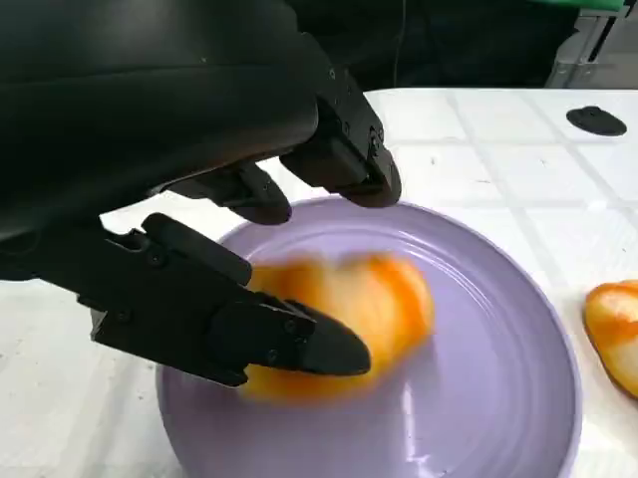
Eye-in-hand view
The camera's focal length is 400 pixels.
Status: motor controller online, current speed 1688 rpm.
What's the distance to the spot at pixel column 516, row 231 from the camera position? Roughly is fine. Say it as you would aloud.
twenty-nine centimetres
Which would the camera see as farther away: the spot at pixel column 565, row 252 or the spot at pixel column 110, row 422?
the spot at pixel column 565, row 252
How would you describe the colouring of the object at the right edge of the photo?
It is a patchy mix of pale yellow and orange-brown.
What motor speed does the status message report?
The reported motor speed is 1688 rpm.
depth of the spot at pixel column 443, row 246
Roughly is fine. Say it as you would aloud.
twenty-four centimetres
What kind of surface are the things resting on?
They are resting on a white surface marked with a grid of tile-like squares.
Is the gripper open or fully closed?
open
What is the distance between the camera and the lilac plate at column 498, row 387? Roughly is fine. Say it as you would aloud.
nineteen centimetres
